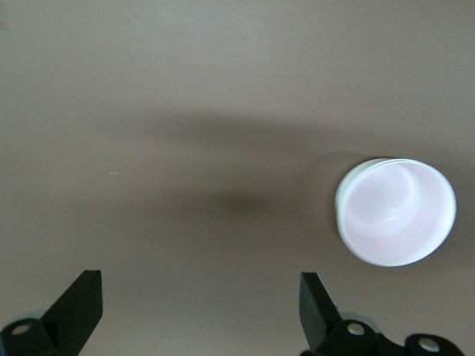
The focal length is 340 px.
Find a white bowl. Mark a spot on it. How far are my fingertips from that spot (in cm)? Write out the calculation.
Where the fingertips would meet: pixel (202, 278), depth ≈ 16.4 cm
White bowl: pixel (395, 203), depth ≈ 38.9 cm
Forward = object depth − fingertip depth = 38.9 − 16.4 = 22.5 cm
Right of the fingertips ≈ 21.0 cm
Down from the fingertips ≈ -0.2 cm
Distance = √(forward² + right² + down²) = √(22.5² + 21.0² + (-0.2)²) = 30.8 cm
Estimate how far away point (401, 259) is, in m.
0.376
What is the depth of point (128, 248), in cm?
42.1
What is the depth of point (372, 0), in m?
0.345
